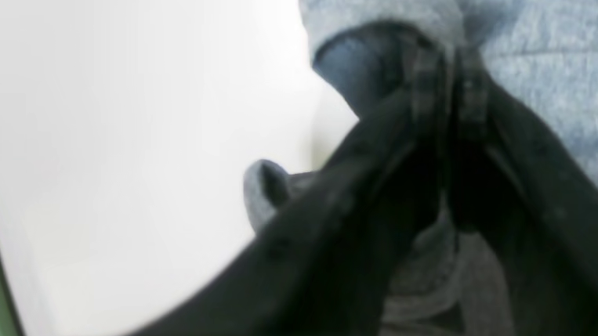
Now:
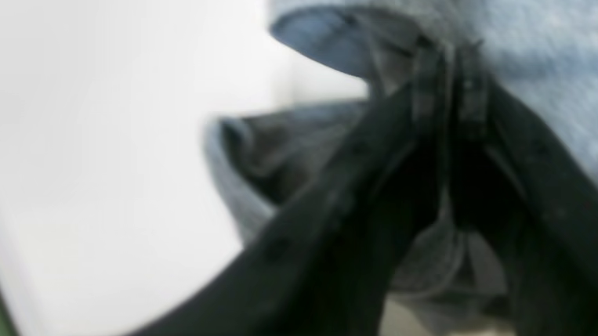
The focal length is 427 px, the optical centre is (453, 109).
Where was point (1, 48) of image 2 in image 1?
[59, 118]
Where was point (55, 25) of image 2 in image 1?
[111, 98]
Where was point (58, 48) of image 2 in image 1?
[112, 118]
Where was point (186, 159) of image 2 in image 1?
[223, 222]
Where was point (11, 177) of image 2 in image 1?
[57, 237]
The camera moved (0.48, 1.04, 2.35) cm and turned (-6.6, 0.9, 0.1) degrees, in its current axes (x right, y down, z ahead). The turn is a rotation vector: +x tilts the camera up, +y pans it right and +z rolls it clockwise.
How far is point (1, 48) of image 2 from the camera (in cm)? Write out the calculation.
Same point in image 1: (59, 118)
Lens distortion: too large to triangulate
Estimated depth ≈ 24.1 cm
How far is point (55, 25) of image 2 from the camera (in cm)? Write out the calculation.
Same point in image 1: (111, 98)
Lens distortion: too large to triangulate
Estimated depth ≈ 23.4 cm
